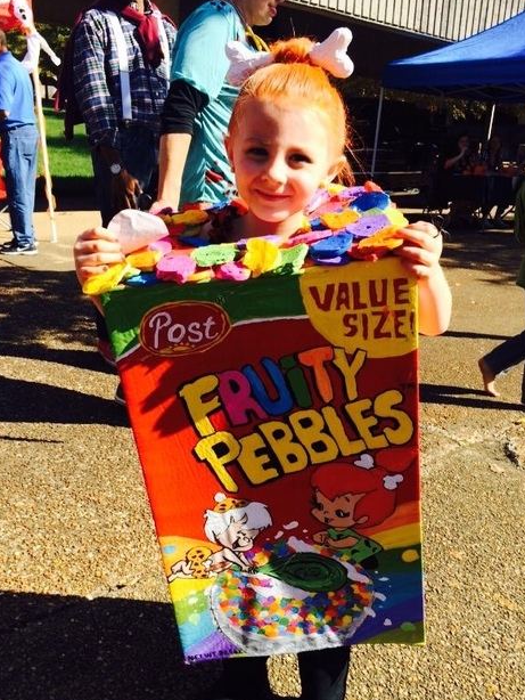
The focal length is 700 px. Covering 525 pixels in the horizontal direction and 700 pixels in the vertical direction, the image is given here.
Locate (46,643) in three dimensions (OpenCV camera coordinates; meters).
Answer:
(-0.63, 0.85, 2.02)

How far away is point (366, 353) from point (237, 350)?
0.88 ft

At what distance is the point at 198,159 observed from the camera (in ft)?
8.71

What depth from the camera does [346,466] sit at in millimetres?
1521

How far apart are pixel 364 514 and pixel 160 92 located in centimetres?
277

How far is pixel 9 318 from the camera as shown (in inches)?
199

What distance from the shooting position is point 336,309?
55.9 inches

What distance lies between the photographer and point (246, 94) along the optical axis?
1550 mm

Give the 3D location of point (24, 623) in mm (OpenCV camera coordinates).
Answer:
(-715, 819, 2095)

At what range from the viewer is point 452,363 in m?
4.66

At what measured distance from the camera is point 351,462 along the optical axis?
1517mm

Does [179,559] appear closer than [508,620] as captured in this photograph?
Yes

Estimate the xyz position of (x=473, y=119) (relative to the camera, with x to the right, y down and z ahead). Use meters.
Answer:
(7.12, -7.79, 23.67)

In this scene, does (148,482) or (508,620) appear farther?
(508,620)

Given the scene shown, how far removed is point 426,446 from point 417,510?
75.0 inches

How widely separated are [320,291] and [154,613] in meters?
1.29

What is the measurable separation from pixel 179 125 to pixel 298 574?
1.60 metres

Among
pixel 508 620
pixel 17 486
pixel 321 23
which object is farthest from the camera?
pixel 321 23

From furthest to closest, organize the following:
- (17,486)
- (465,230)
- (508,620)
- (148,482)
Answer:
(465,230)
(17,486)
(508,620)
(148,482)

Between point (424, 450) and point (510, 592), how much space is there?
42.0 inches

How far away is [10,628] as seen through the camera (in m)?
2.07

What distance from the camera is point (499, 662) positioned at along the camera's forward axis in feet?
6.63

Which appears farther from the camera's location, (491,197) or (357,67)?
(357,67)
